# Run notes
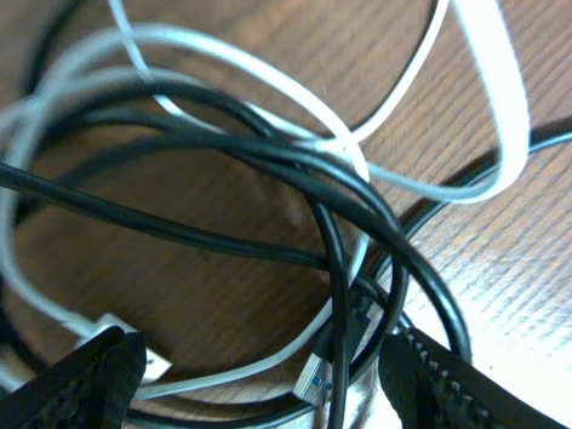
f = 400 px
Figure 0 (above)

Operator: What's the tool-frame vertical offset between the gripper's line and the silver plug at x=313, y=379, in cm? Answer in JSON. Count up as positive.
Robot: {"up_cm": -2.4}
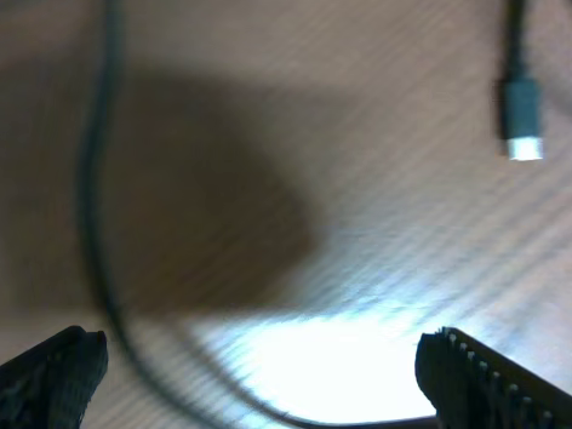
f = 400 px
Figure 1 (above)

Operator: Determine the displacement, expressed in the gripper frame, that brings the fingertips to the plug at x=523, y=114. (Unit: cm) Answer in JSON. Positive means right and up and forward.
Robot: {"right_cm": 9.2, "up_cm": 4.2, "forward_cm": 6.8}
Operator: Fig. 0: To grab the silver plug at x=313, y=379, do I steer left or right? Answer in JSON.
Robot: {"value": "right"}
